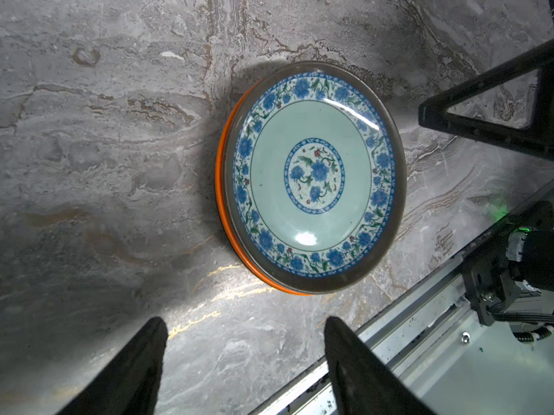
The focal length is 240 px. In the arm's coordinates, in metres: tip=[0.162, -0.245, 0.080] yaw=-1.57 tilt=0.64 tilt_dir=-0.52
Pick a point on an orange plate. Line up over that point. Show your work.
Orange plate: at (245, 259)
Spot straight below the gripper: (206, 284)
Offset right in the picture: about 0.019 m
Offset up in the picture: about 0.019 m
Picture right, in the arm's axes = (cos(yaw), sin(yaw)) = (cos(-1.57), sin(-1.57)) = (0.001, -1.000)
Picture up, in the arm's axes = (-sin(yaw), cos(yaw)) = (1.000, 0.001)
Move = offset right * picture right + offset up * picture up = 0.019 * (0.001, -1.000) + 0.019 * (1.000, 0.001) = (0.019, -0.019) m
Goal = tip + move = (0.162, -0.245) + (0.019, -0.019) = (0.181, -0.264) m
Length of the move = sqrt(0.019^2 + (-0.019)^2) = 0.027 m
Already lined up (within 0.02 m)? 0.027 >= 0.02, so no
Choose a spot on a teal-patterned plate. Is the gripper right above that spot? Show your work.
Teal-patterned plate: at (315, 165)
Spot straight below the gripper: (206, 284)
Offset right in the picture: about 0.079 m
Offset up in the picture: about 0.079 m
Picture right, in the arm's axes = (cos(yaw), sin(yaw)) = (cos(-1.57), sin(-1.57)) = (0.001, -1.000)
Picture up, in the arm's axes = (-sin(yaw), cos(yaw)) = (1.000, 0.001)
Move = offset right * picture right + offset up * picture up = 0.079 * (0.001, -1.000) + 0.079 * (1.000, 0.001) = (0.079, -0.079) m
Goal = tip + move = (0.162, -0.245) + (0.079, -0.079) = (0.241, -0.324) m
Length of the move = sqrt(0.079^2 + (-0.079)^2) = 0.112 m
Lined up (within 0.02 m)? 0.112 >= 0.02, so no
